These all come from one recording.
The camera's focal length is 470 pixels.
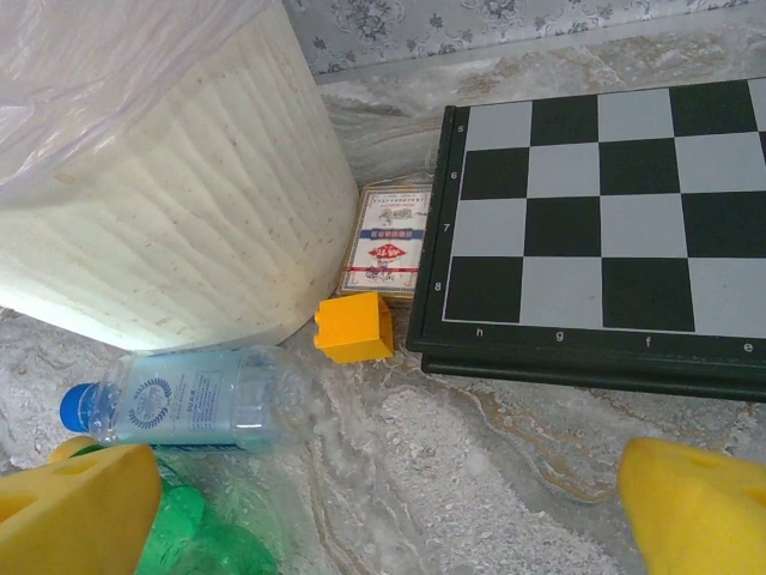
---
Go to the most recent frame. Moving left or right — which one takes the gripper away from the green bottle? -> Right.
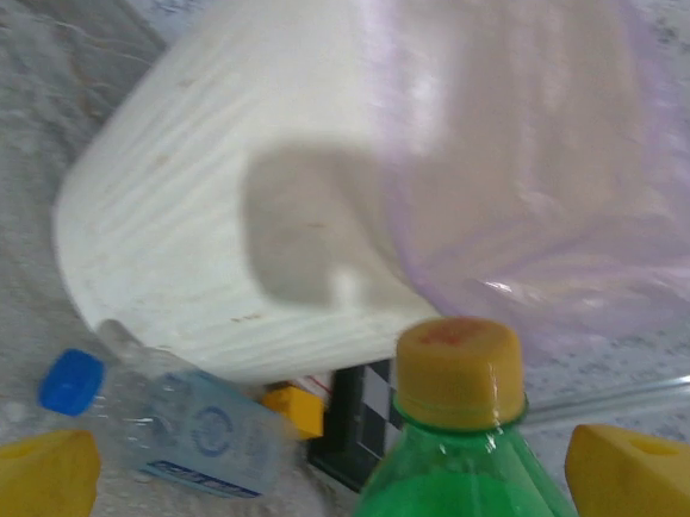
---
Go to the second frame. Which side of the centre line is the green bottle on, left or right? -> Right.
